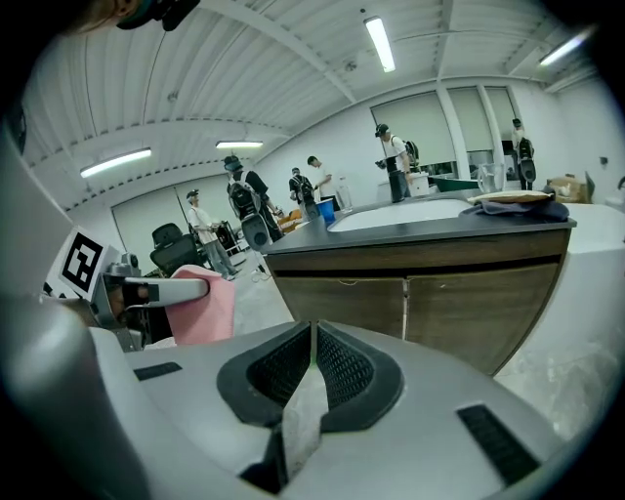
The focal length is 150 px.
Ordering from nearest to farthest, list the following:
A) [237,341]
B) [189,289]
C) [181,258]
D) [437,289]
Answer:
[237,341] < [189,289] < [437,289] < [181,258]

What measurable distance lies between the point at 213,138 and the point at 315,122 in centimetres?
241.2

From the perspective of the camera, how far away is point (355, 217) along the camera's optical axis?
50.9cm

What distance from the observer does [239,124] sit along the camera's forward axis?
2308 mm

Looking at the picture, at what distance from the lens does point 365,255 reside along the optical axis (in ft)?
0.949

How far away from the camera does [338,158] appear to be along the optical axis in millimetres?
3257

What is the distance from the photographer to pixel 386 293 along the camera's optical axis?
0.309 metres

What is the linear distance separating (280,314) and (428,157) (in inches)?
155.70

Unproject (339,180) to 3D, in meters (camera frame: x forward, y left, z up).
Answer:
(3.431, -0.638, 1.728)

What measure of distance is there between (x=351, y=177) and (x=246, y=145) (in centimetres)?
255.3

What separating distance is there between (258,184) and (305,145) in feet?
9.009

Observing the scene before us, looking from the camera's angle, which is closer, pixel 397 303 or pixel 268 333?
pixel 268 333

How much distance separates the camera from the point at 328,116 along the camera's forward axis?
2821mm

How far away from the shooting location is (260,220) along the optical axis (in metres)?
1.659

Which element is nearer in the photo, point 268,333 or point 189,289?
point 268,333

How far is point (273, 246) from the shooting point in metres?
0.467

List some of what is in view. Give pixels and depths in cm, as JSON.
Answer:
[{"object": "cloth", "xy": [203, 312], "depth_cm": 15.7}]

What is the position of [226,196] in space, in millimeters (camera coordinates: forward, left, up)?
(3980, 2661, 1621)
